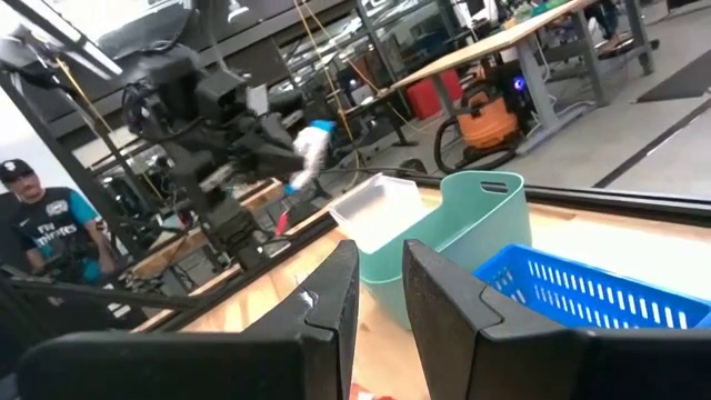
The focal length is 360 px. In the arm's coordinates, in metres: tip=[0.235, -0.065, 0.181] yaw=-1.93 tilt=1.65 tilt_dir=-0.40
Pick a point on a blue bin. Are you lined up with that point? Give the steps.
Blue bin: at (586, 298)
Going straight down, the gripper lands: below the image
Gap right in the image ≈ 0.101 m
Gap up in the image ≈ 0.138 m
Image right, in the arm's axes = (cos(yaw), sin(yaw)) = (cos(-1.93), sin(-1.93)) = (-0.352, -0.936)
Image up, in the arm's axes = (-sin(yaw), cos(yaw)) = (0.936, -0.352)
Move = gap right × image right + gap up × image up = 0.101 × (-0.352, -0.936) + 0.138 × (0.936, -0.352) = (0.094, -0.143) m
New position = tip + move = (0.235, -0.065) + (0.094, -0.143) = (0.329, -0.208) m
Distance to move = √(0.094² + (-0.143)²) = 0.171 m
Lined up (within 0.02 m)? 0.171 ≥ 0.02, so no
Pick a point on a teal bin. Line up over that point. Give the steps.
Teal bin: at (492, 216)
Going straight down, the gripper lands: below the image
Gap right in the image ≈ 0.080 m
Gap up in the image ≈ 0.230 m
Image right, in the arm's axes = (cos(yaw), sin(yaw)) = (cos(-1.93), sin(-1.93)) = (-0.352, -0.936)
Image up, in the arm's axes = (-sin(yaw), cos(yaw)) = (0.936, -0.352)
Move = gap right × image right + gap up × image up = 0.080 × (-0.352, -0.936) + 0.230 × (0.936, -0.352) = (0.187, -0.156) m
New position = tip + move = (0.235, -0.065) + (0.187, -0.156) = (0.422, -0.221) m
Distance to move = √(0.187² + (-0.156)²) = 0.244 m
Lined up to begin with (within 0.02 m)? 0.244 ≥ 0.02, so no
